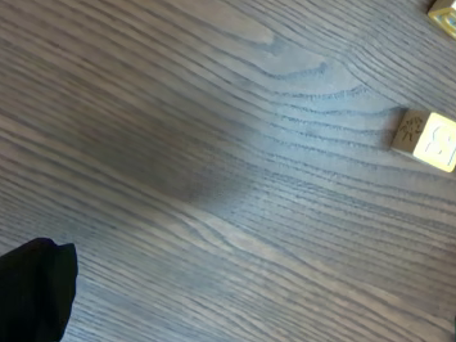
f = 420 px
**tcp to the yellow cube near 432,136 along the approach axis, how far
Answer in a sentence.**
The axial distance from the jaws to the yellow cube near 432,136 is 15.8cm.

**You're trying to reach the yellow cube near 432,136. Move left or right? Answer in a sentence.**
Compared with the jaws, the yellow cube near 432,136 is off to the right.

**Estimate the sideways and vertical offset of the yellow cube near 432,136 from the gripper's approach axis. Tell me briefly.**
Move 10.4cm right and 5.3cm down.

